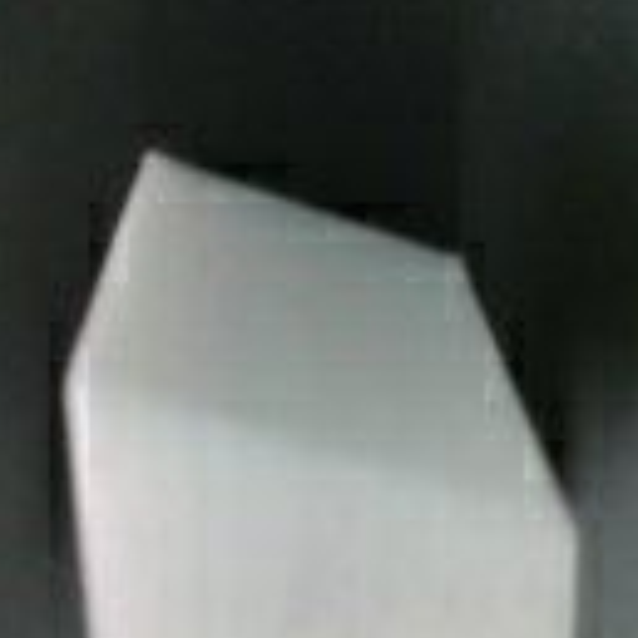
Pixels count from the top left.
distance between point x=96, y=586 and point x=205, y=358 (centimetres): 1.2
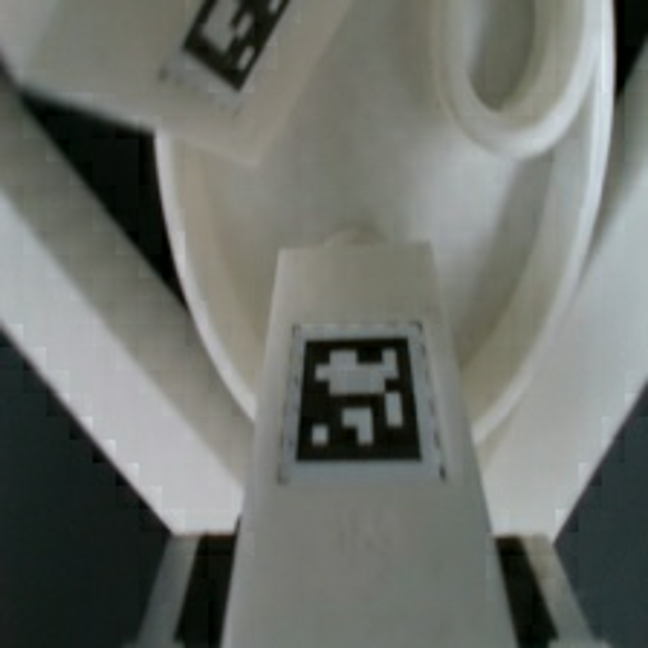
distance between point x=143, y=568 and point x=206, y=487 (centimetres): 6.3
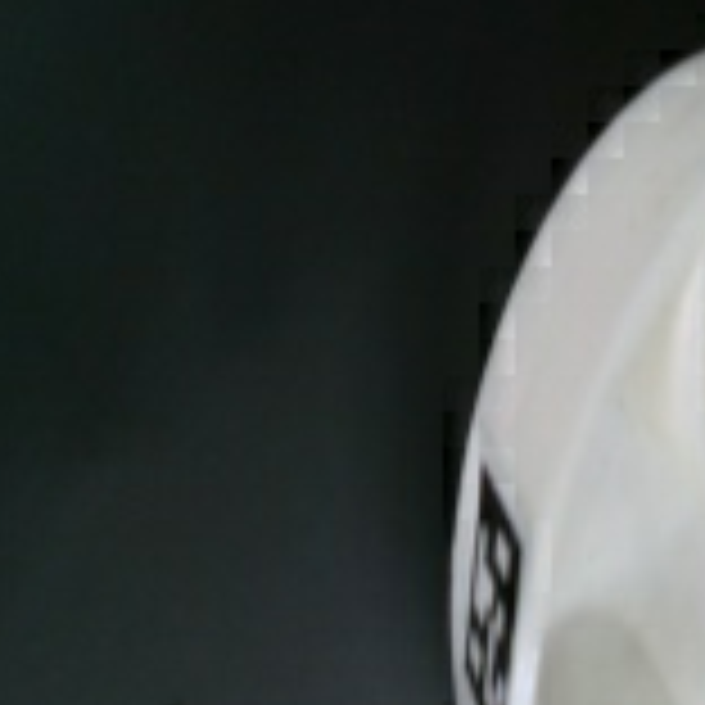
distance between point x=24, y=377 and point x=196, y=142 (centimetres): 3.4
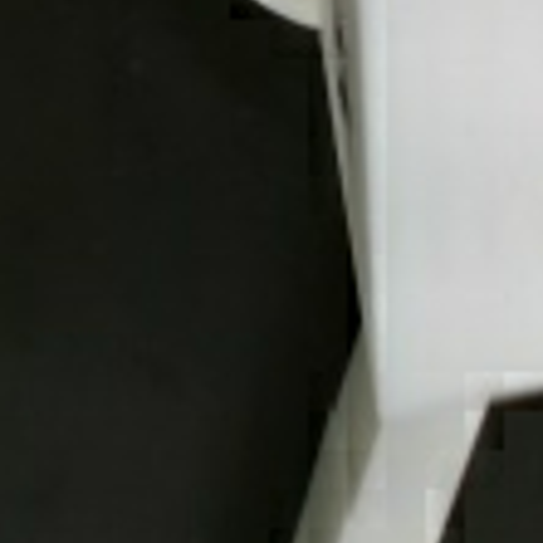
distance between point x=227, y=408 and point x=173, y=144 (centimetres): 4.2
